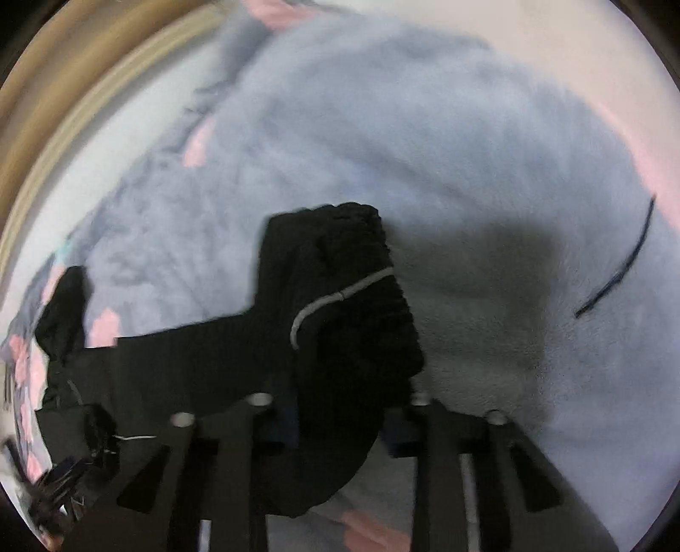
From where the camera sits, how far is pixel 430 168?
0.120m

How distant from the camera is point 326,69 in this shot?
165 millimetres

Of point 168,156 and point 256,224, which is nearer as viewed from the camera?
point 256,224

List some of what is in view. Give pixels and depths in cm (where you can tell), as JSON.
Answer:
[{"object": "blanket", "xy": [468, 149], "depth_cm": 10.8}, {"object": "dark thread", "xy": [623, 271]}, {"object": "black sleeve", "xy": [340, 306]}]

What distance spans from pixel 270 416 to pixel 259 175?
200 mm

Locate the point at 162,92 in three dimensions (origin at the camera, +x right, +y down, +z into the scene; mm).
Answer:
(-425, -450, 391)

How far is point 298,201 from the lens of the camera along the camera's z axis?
0.600 ft

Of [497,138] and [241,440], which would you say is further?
[497,138]

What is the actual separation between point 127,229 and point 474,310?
0.597 metres

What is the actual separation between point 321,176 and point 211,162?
22.0cm

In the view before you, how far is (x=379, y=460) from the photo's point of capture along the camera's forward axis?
0.458 ft

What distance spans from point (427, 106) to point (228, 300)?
254mm

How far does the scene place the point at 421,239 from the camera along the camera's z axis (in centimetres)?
12.9

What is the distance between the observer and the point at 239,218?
24.1 cm

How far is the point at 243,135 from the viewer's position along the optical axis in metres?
0.233

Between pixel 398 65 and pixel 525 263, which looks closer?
pixel 525 263

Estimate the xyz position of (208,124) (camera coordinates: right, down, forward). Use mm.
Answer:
(-231, -276, 360)

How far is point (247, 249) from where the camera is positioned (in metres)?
0.235
